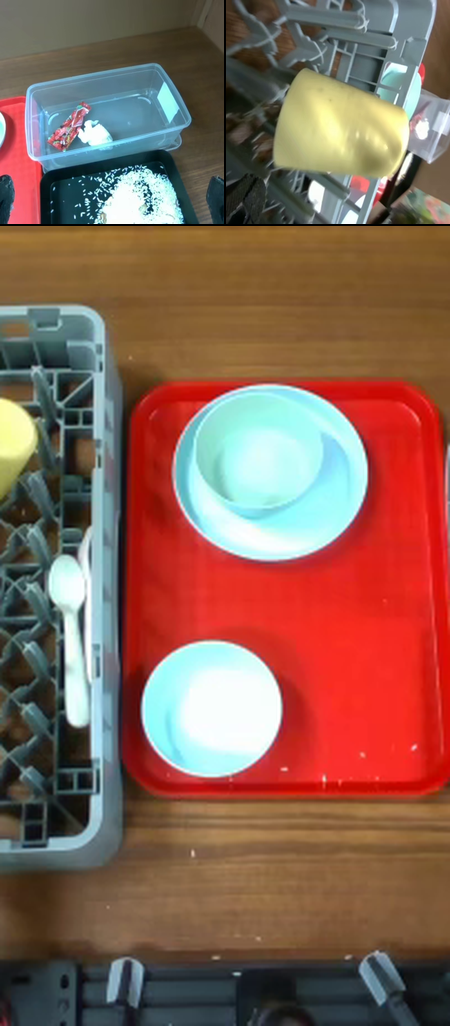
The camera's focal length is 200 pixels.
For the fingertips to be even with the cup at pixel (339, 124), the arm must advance 4.0 centimeters.
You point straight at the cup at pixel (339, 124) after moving 1.3 centimeters left and 1.0 centimeters up.
